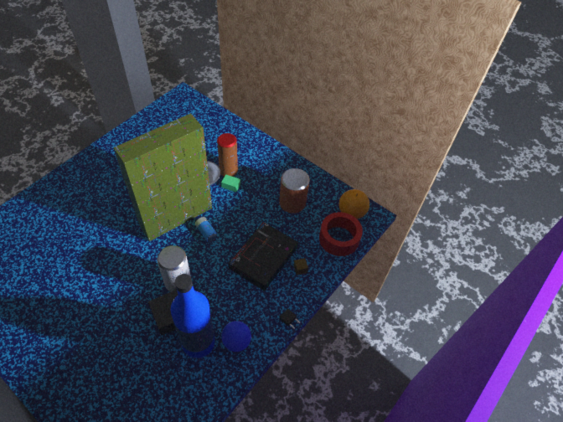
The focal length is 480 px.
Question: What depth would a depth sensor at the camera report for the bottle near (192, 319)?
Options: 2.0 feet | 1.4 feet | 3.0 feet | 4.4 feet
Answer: 3.0 feet

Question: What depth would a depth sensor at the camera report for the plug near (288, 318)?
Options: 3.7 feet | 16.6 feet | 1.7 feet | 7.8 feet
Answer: 3.7 feet

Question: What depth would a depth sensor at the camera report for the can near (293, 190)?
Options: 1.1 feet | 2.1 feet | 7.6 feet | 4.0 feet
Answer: 4.0 feet

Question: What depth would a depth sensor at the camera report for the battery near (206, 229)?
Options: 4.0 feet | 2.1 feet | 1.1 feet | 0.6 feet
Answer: 4.0 feet

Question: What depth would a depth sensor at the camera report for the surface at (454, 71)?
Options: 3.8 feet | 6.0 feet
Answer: 3.8 feet

